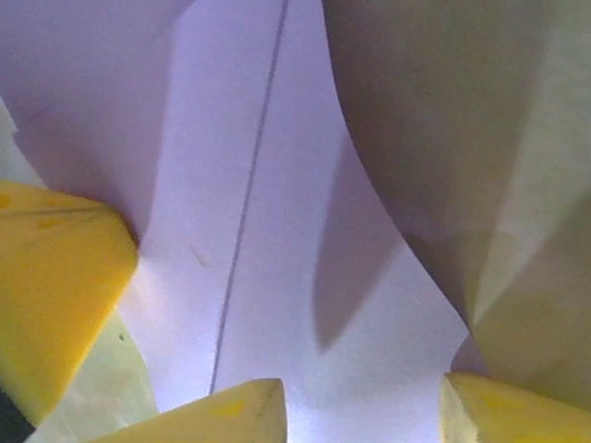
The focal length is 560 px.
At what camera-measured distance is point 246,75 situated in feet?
0.300

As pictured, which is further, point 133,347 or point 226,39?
point 133,347

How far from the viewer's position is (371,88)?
7.8 centimetres

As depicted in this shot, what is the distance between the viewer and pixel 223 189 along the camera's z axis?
0.106 m

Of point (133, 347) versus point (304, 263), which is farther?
point (133, 347)

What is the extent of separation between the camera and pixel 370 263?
92 millimetres

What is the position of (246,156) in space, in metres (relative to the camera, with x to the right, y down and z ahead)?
(-0.008, -0.012, 0.099)

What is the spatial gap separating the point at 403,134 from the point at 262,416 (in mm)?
44

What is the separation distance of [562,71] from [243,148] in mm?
55

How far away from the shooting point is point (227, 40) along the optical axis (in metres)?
0.091

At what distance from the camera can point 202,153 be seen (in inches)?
4.17

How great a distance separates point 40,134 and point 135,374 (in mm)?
68

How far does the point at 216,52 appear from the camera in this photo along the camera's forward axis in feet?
0.306

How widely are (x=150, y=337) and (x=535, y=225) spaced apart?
0.344ft

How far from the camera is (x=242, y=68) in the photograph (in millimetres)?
91

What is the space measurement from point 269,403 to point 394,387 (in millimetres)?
27

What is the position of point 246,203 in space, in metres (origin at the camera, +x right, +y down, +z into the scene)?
(-0.009, -0.003, 0.104)

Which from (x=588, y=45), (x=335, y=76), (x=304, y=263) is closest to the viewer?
(x=588, y=45)

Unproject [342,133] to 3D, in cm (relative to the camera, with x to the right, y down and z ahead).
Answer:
(0.7, -1.3, 8.4)

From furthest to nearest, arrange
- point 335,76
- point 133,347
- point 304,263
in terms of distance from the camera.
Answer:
point 133,347 → point 304,263 → point 335,76

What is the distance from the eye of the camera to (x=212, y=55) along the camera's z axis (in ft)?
0.309

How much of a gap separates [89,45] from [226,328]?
6.5cm

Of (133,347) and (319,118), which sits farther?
(133,347)
